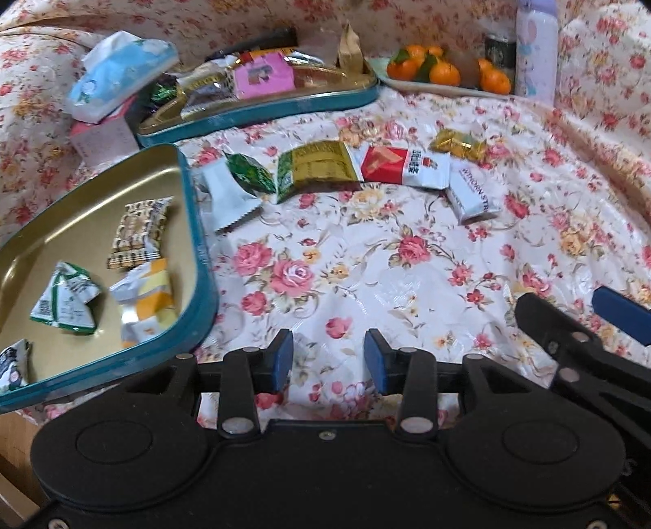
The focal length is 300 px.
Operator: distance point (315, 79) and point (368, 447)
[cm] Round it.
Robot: 36
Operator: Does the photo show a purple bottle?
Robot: yes
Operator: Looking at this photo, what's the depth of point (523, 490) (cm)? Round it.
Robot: 3
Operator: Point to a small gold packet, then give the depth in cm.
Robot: (460, 145), 24 centimeters
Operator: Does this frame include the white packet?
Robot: yes
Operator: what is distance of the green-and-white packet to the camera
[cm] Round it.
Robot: 22
